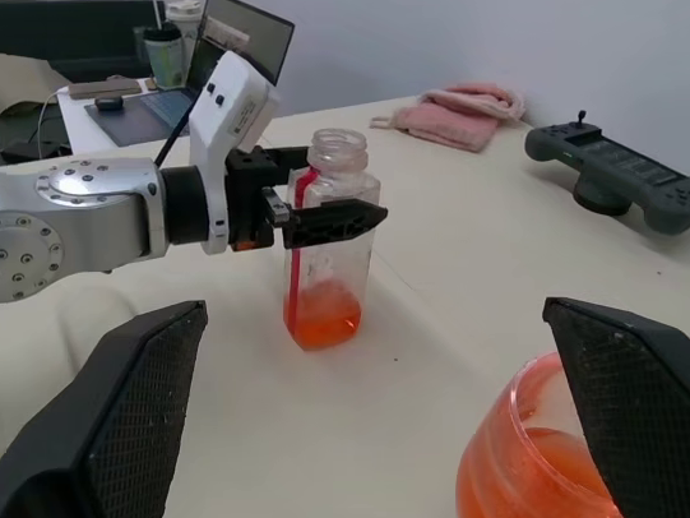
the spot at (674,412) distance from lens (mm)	68
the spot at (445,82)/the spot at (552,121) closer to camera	spot at (552,121)
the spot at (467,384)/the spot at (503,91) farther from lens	spot at (503,91)
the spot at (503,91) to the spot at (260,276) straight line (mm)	523
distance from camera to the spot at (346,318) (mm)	388
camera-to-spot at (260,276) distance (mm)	448
